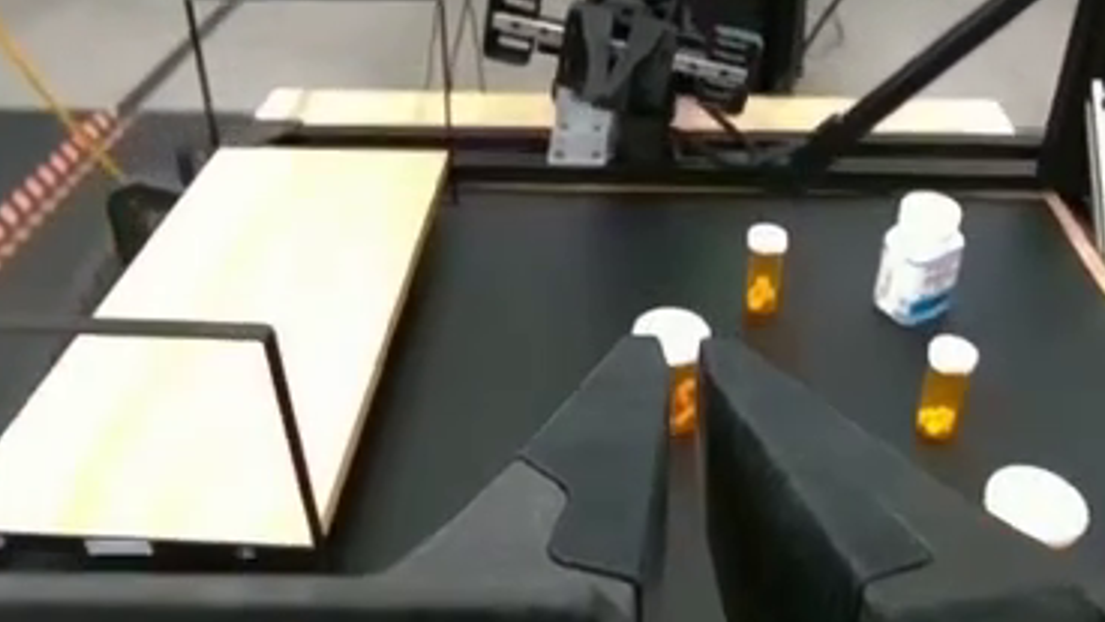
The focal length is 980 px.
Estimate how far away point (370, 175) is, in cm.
77.0
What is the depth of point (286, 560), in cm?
48.0
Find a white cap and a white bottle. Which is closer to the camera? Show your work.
White cap: pixel (1037, 500), depth ~ 46.8 cm
White bottle: pixel (923, 244), depth ~ 65.3 cm
Compare the depths: 46.8 < 65.3
Closer: white cap
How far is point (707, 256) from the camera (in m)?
0.752
